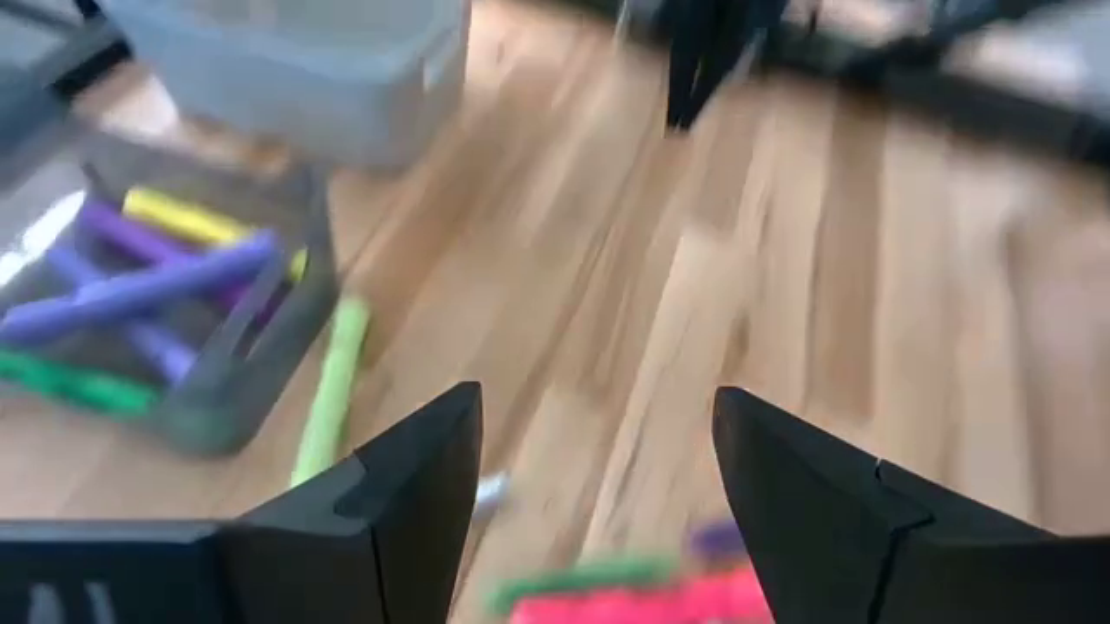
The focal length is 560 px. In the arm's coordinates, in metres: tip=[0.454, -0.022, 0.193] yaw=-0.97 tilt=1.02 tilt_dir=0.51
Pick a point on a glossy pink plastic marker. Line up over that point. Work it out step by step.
Glossy pink plastic marker: at (722, 597)
Where the gripper would land: (527, 599)
Offset right in the image ~ 0.085 m
Offset up in the image ~ 0.001 m
Image right, in the arm's axes = (cos(yaw), sin(yaw)) = (cos(-0.97), sin(-0.97)) = (0.565, -0.825)
Image up, in the arm's axes = (-sin(yaw), cos(yaw)) = (0.825, 0.565)
Move = offset right * image right + offset up * image up = 0.085 * (0.565, -0.825) + 0.001 * (0.825, 0.565) = (0.049, -0.070) m
Target = tip + move = (0.454, -0.022) + (0.049, -0.070) = (0.503, -0.092) m
Length of the move = sqrt(0.049**2 + (-0.070)**2) = 0.085 m
Lined up to begin with (within 0.02 m)? 0.085 >= 0.02, so no
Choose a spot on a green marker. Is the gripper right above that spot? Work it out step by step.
Green marker: at (94, 390)
Where the gripper would land: (527, 599)
Offset right in the image ~ -0.202 m
Offset up in the image ~ 0.078 m
Image right, in the arm's axes = (cos(yaw), sin(yaw)) = (cos(-0.97), sin(-0.97)) = (0.565, -0.825)
Image up, in the arm's axes = (-sin(yaw), cos(yaw)) = (0.825, 0.565)
Move = offset right * image right + offset up * image up = -0.202 * (0.565, -0.825) + 0.078 * (0.825, 0.565) = (-0.050, 0.211) m
Target = tip + move = (0.454, -0.022) + (-0.050, 0.211) = (0.404, 0.189) m
Length of the move = sqrt((-0.050)**2 + 0.211**2) = 0.217 m
Lined up (within 0.02 m)? 0.217 >= 0.02, so no
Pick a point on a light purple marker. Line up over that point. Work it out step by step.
Light purple marker: at (151, 338)
Where the gripper would land: (527, 599)
Offset right in the image ~ -0.186 m
Offset up in the image ~ 0.105 m
Image right, in the arm's axes = (cos(yaw), sin(yaw)) = (cos(-0.97), sin(-0.97)) = (0.565, -0.825)
Image up, in the arm's axes = (-sin(yaw), cos(yaw)) = (0.825, 0.565)
Move = offset right * image right + offset up * image up = -0.186 * (0.565, -0.825) + 0.105 * (0.825, 0.565) = (-0.018, 0.213) m
Target = tip + move = (0.454, -0.022) + (-0.018, 0.213) = (0.436, 0.191) m
Length of the move = sqrt((-0.018)**2 + 0.213**2) = 0.214 m
Lined up to begin with (within 0.02 m)? 0.214 >= 0.02, so no
